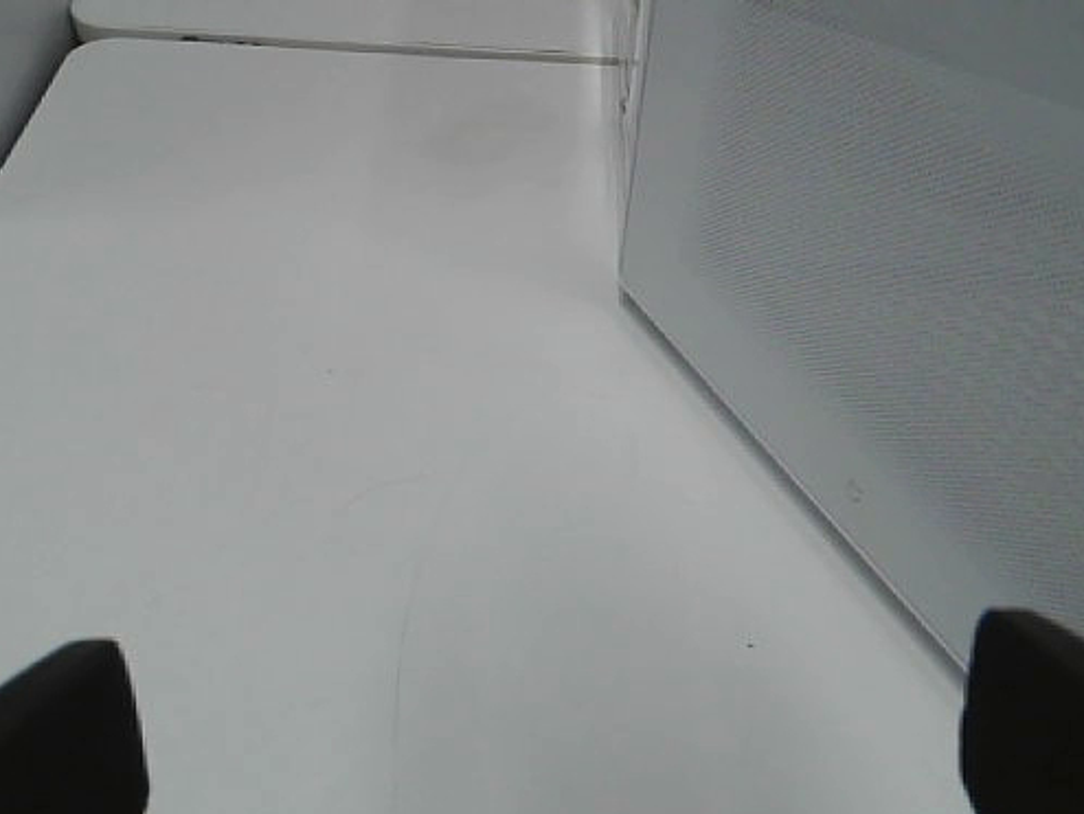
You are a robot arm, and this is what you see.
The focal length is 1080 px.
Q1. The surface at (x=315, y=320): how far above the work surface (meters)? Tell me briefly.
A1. The surface at (x=315, y=320) is 0.000 metres above the work surface.

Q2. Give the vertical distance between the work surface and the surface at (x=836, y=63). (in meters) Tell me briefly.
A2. Relative to the work surface, the height of the surface at (x=836, y=63) is 0.181 metres.

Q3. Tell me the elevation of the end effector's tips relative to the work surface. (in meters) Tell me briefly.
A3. To bring its tips level with the work surface, the hand must descend 0.248 metres.

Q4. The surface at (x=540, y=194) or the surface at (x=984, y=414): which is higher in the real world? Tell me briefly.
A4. Of the surface at (x=540, y=194) and the surface at (x=984, y=414), the surface at (x=984, y=414) is higher.

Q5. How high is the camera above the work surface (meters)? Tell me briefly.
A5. The camera is 0.360 metres above the work surface.

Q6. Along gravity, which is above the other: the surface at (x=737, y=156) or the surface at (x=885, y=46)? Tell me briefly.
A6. Of the surface at (x=737, y=156) and the surface at (x=885, y=46), the surface at (x=885, y=46) is higher.

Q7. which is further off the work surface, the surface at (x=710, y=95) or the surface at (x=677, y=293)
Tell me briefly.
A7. Of the surface at (x=710, y=95) and the surface at (x=677, y=293), the surface at (x=710, y=95) is higher.

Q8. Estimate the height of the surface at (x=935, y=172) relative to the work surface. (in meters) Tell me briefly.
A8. Relative to the work surface, the height of the surface at (x=935, y=172) is 0.171 metres.

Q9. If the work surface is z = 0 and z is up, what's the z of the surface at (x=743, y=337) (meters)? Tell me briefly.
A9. Measured up from the work surface, the surface at (x=743, y=337) is at 0.051 metres.

